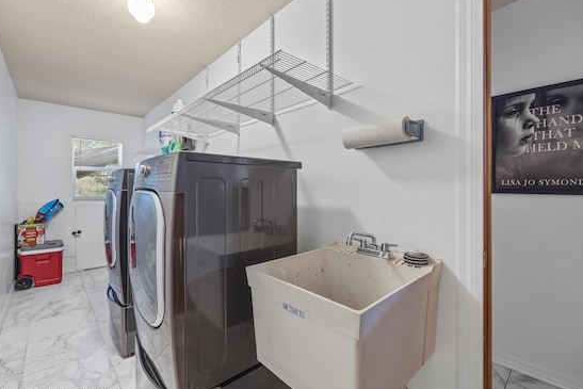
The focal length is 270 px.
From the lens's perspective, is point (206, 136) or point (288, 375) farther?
point (206, 136)

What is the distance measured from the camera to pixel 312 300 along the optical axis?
87 centimetres

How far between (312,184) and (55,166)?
441 cm

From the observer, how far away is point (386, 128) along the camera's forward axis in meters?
1.20

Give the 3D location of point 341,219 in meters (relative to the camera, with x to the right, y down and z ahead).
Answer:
(0.28, 0.14, 1.57)

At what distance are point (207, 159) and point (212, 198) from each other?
6.8 inches

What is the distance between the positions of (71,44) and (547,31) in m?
3.63

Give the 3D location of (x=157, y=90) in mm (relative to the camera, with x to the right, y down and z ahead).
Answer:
(-1760, -1366, 3388)

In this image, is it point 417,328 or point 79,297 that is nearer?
point 417,328

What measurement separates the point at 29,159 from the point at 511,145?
569cm

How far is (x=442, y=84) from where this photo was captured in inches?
46.7

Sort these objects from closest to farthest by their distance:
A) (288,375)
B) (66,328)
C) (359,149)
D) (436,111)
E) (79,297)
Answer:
(288,375)
(436,111)
(359,149)
(66,328)
(79,297)

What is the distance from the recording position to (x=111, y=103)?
12.9 ft

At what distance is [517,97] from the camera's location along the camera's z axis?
196 centimetres

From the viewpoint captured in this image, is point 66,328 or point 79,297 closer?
point 66,328

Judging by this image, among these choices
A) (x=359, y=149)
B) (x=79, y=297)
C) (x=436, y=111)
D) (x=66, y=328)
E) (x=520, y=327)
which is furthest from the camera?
(x=79, y=297)

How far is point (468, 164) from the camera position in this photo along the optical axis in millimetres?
1119

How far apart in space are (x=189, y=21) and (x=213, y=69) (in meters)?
0.65

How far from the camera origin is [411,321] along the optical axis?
3.33ft

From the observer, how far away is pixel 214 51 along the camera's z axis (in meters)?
2.47

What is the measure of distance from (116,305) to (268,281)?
1742mm

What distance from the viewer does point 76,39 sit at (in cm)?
219

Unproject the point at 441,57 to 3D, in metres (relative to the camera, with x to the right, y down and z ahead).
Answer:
(0.64, -0.59, 1.19)
